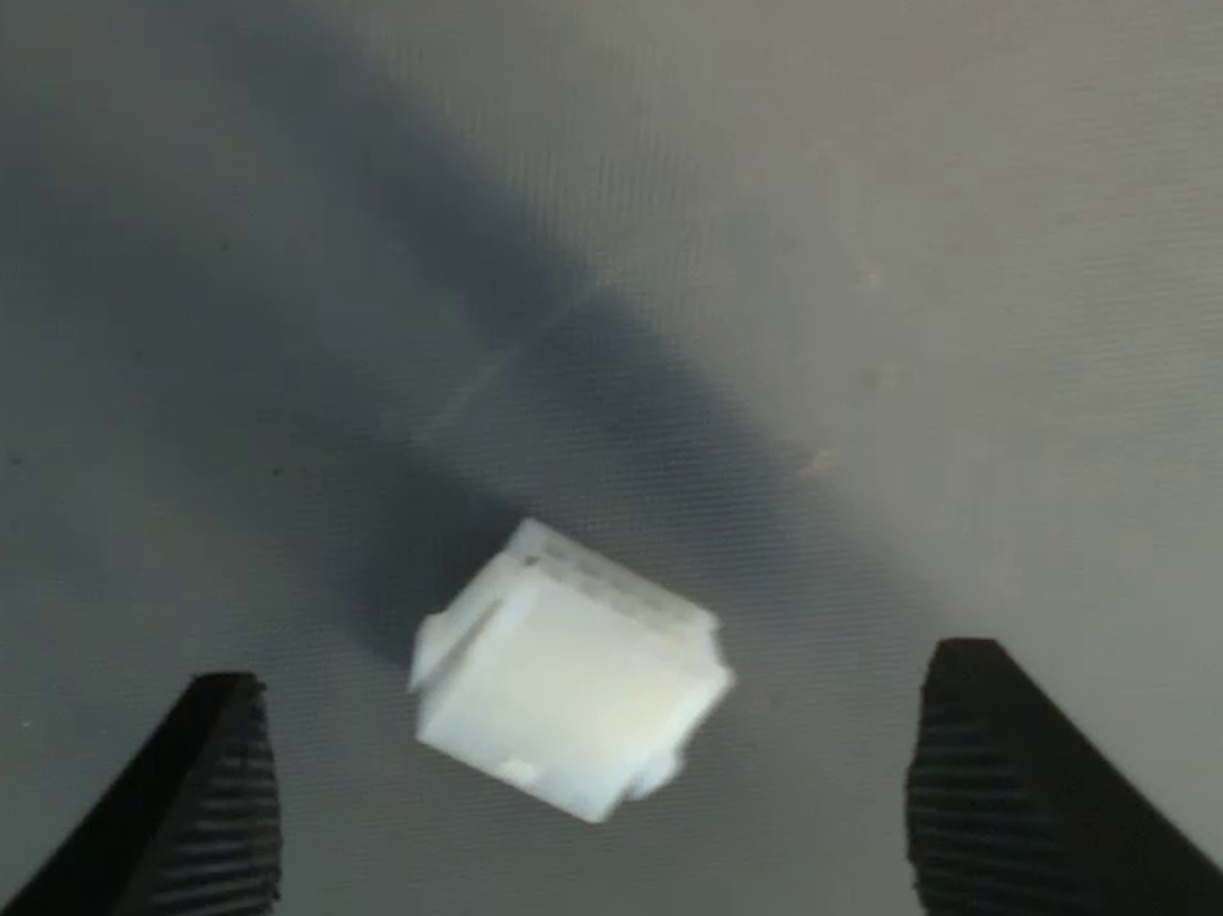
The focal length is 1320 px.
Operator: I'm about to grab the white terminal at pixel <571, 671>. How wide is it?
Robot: 2.9 centimetres
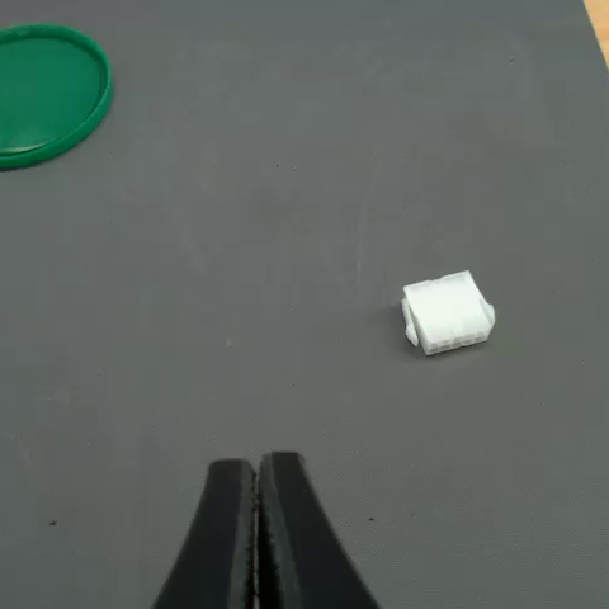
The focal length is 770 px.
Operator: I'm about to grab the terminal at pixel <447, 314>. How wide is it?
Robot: 3.0 centimetres
